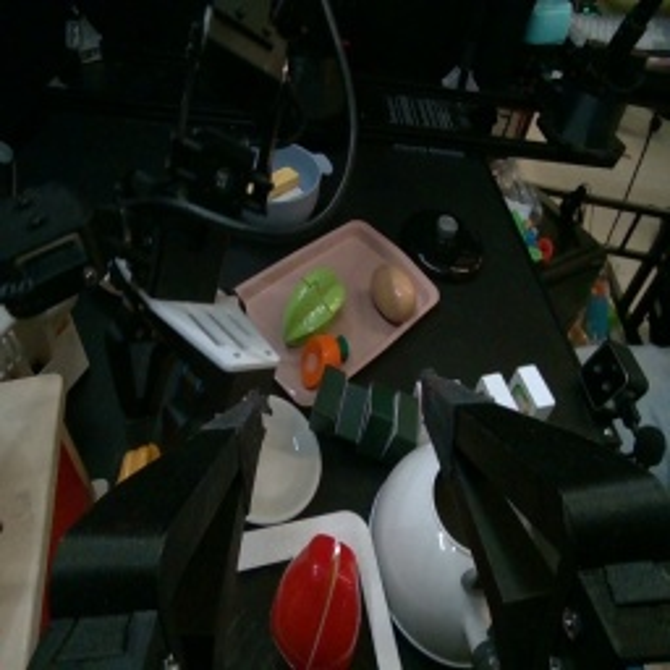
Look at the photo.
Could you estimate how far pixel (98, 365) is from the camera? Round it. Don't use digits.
Thirty-five centimetres

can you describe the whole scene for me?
two black gripper jaws reach over a dark tabletop scattered with toy food and dishes. a pink tray holds a green piece, an orange piece and a brown egg-shaped one, while a shiny red piece sits closer to the camera. other black robot gear and cables are around the far side of the table.

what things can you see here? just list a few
pink tray, toy food, white spatula, bowls, gripper jaws

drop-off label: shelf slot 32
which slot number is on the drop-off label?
slot 32

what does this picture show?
a robot gripper's view of a dark table with toy food, a pink tray and some kitchen items on it.

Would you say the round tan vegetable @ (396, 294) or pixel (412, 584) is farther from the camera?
The round tan vegetable @ (396, 294)

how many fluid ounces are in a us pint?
16 fluid ounces

